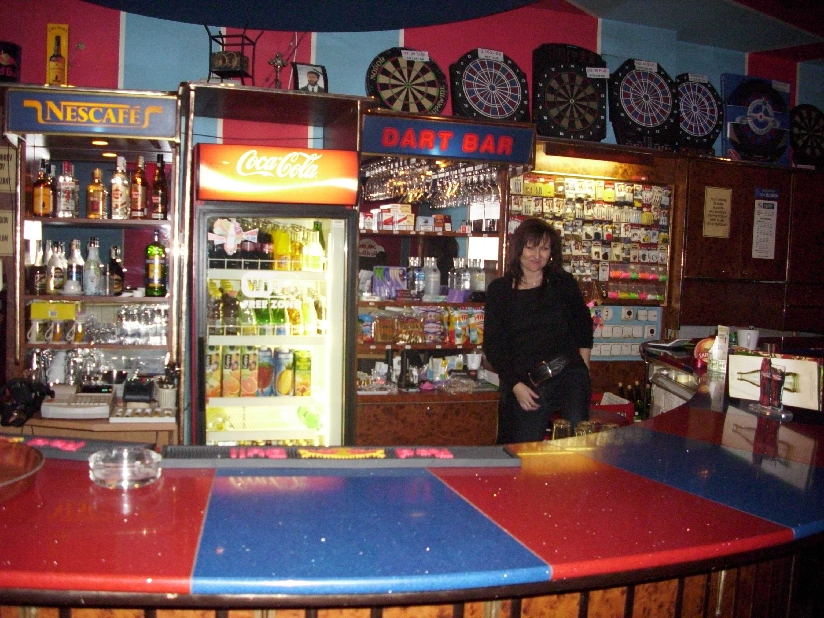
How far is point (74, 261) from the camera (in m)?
3.550
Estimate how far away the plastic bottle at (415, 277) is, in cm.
380.0
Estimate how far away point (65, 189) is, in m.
3.319
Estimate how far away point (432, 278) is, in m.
3.970
